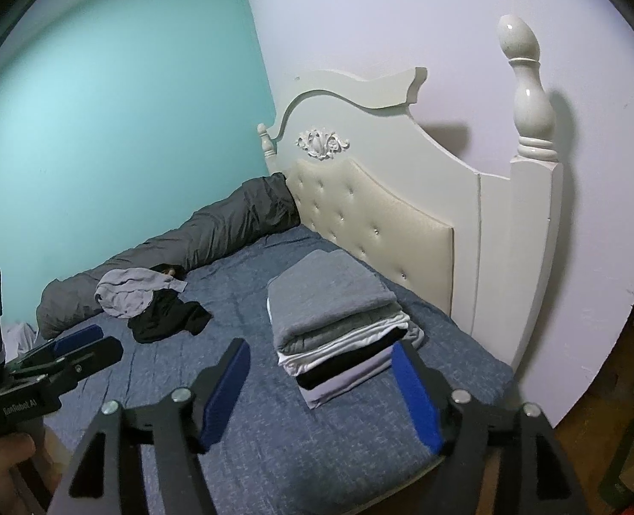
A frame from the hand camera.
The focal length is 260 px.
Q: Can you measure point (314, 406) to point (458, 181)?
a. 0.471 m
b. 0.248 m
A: a.
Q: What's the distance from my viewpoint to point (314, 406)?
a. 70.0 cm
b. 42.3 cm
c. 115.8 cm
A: b.
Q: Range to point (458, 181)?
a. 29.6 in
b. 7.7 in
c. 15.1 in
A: c.
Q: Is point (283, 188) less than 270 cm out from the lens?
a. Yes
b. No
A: a.
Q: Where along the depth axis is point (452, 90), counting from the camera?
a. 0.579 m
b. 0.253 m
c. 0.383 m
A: c.
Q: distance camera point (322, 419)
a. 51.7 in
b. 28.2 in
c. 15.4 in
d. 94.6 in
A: c.
